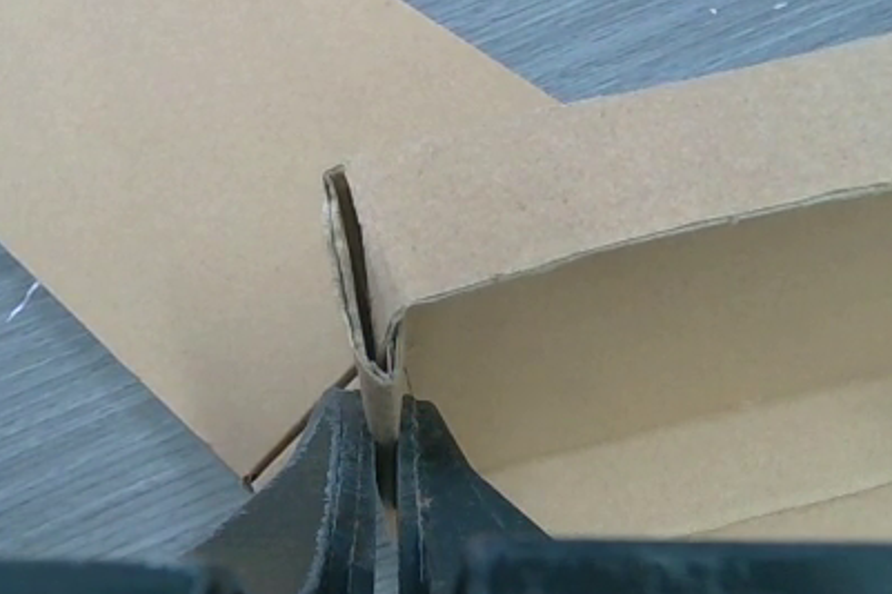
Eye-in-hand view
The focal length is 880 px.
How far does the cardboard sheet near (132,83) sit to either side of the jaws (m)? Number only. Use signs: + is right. -0.075
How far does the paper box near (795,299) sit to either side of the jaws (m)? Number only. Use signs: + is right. 0.086
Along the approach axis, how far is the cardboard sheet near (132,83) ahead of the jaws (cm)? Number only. 13.5
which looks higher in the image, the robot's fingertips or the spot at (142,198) the spot at (142,198)
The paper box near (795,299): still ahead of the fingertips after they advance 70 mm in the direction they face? no
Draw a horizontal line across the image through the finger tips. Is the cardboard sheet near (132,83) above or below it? above
